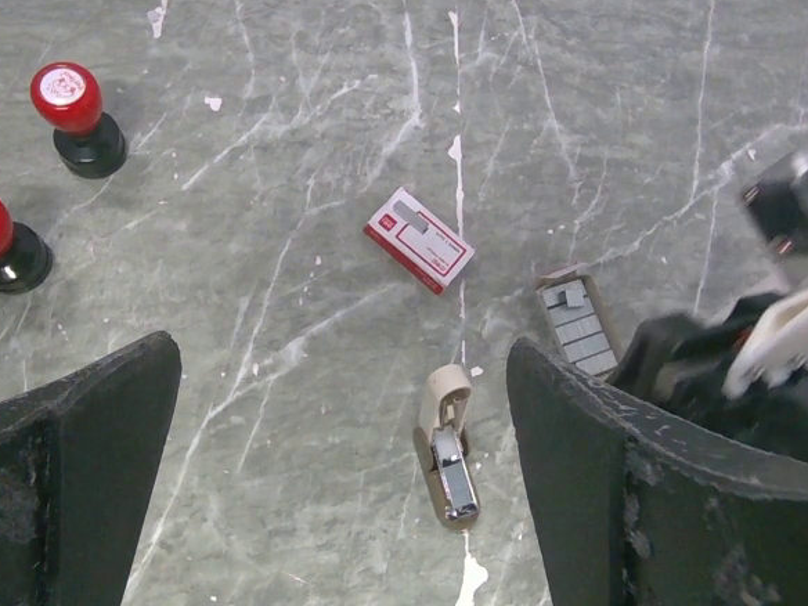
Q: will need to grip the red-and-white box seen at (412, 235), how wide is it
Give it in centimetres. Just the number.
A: 3.9
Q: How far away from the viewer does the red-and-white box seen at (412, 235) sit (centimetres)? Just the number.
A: 40.3
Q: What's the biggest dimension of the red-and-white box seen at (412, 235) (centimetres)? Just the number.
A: 6.8
